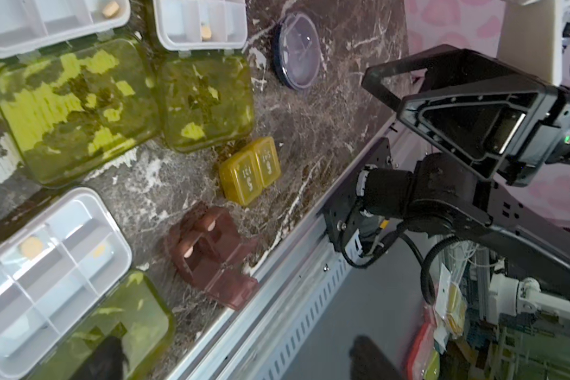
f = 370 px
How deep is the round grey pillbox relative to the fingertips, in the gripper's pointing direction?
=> 311 millimeters
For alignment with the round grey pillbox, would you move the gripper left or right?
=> right
